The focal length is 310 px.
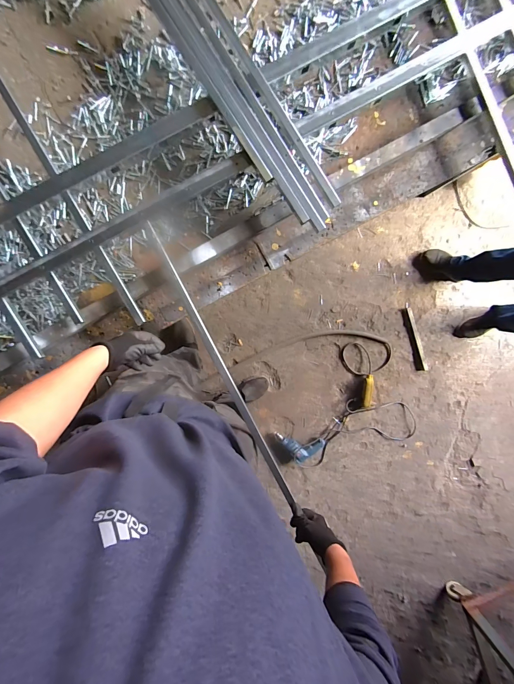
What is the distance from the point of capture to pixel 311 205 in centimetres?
70.9

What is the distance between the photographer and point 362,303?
5.036 ft

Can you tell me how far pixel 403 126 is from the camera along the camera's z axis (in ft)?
2.685

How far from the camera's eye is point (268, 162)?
2.306 ft

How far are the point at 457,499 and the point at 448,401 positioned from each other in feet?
1.850

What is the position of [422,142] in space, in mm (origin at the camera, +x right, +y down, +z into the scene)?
(426, -512, 786)

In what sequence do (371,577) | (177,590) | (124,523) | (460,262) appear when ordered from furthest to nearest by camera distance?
(371,577)
(460,262)
(124,523)
(177,590)

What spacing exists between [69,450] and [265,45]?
1018 millimetres

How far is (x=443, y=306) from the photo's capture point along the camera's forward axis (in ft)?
5.195

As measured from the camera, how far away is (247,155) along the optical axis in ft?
2.327

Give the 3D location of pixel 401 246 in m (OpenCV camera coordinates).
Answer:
(0.728, -0.480, 1.543)

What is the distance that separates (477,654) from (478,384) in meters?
1.513

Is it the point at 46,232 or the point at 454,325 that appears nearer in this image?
the point at 46,232

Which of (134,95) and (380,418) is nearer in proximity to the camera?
(134,95)

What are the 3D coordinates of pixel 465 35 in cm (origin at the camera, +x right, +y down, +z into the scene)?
(51.0, -75.0, 74.7)

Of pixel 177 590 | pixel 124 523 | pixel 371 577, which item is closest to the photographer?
pixel 177 590

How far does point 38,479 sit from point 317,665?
275mm

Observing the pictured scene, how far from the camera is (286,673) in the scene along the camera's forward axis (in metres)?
0.201

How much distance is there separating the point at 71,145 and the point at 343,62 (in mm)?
732

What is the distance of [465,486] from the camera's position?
1.679 metres

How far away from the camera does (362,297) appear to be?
153.6 cm

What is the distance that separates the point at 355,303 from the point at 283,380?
52.8 centimetres

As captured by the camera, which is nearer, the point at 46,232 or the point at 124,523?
the point at 124,523
